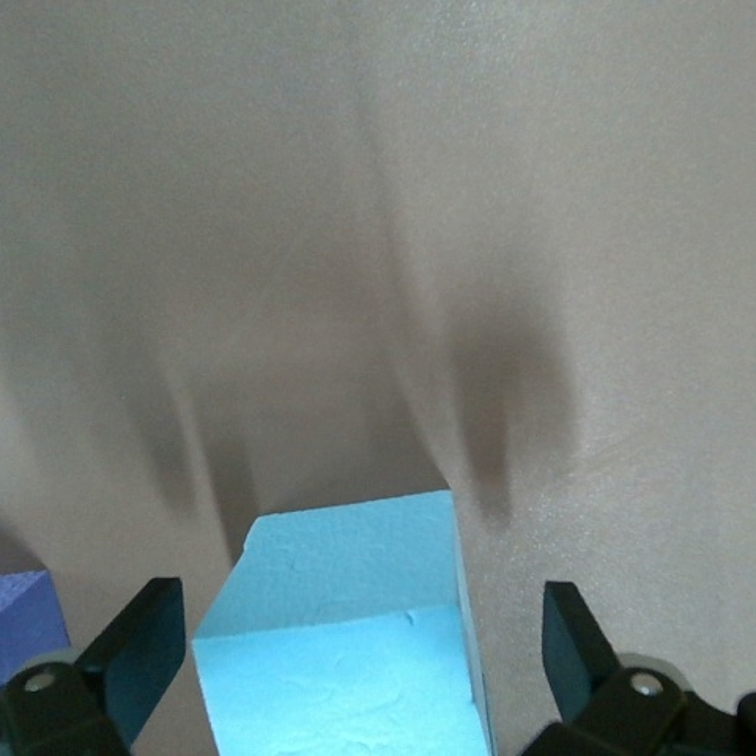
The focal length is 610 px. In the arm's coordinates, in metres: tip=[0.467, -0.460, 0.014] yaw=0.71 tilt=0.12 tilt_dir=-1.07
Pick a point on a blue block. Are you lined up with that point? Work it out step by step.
Blue block: at (336, 649)
Going straight down, the gripper lands at: (363, 615)
Error right in the image ≈ -0.002 m
Error up in the image ≈ 0.015 m (measured in the arm's xy plane; from this camera angle, the point appears below the landing spot)
Image right, in the arm's axes = (cos(yaw), sin(yaw)) = (cos(0.71), sin(0.71)) = (0.758, 0.652)
Image up, in the arm's axes = (-sin(yaw), cos(yaw)) = (-0.652, 0.758)
Move = error right · image right + error up · image up = -0.002 · (0.758, 0.652) + 0.015 · (-0.652, 0.758) = (-0.011, 0.010) m
Goal = tip + move = (0.467, -0.460) + (-0.011, 0.010) = (0.456, -0.450) m
Distance to move = √((-0.011)² + 0.010²) = 0.015 m
Lined up (within 0.02 m)? 0.015 < 0.02, so yes
